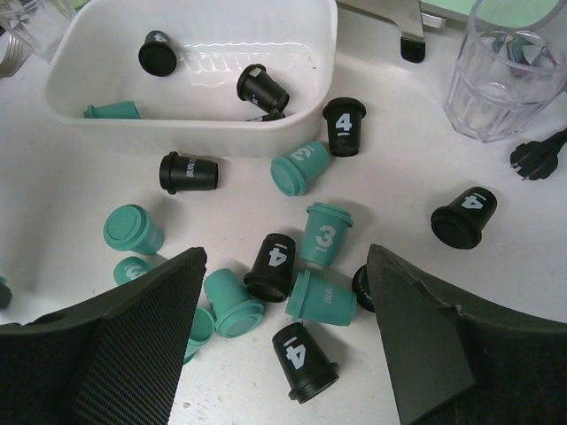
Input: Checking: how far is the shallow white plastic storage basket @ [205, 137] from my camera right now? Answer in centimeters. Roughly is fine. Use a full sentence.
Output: Seen from the camera, the shallow white plastic storage basket @ [205, 137] lies at a depth of 27cm.
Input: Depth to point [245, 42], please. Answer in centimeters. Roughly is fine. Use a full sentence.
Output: The distance from the camera to point [245, 42] is 36cm.
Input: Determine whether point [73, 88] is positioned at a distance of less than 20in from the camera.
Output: Yes
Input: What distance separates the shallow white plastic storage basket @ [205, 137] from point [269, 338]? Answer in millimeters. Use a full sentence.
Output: A straight line from the shallow white plastic storage basket @ [205, 137] to point [269, 338] would be 160mm long.
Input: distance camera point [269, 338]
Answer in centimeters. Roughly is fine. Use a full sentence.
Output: Relative to the camera, point [269, 338] sits at a depth of 25cm.
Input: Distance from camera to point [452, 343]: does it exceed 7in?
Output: No
